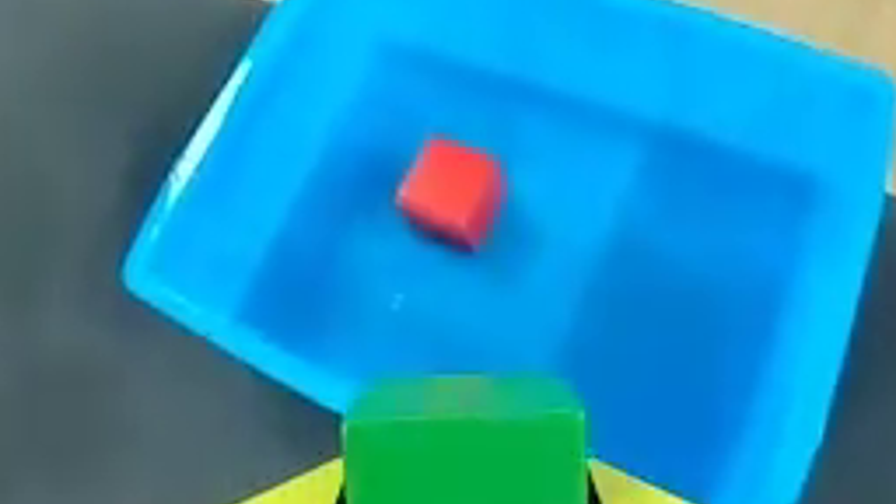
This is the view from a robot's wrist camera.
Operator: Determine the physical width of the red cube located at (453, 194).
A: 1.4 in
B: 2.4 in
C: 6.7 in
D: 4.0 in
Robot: A
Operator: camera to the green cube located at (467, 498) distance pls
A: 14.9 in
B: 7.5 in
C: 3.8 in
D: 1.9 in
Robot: C
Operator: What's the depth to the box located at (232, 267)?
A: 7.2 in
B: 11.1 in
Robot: B
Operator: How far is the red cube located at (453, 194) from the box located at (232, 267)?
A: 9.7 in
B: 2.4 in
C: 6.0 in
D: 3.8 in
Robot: D
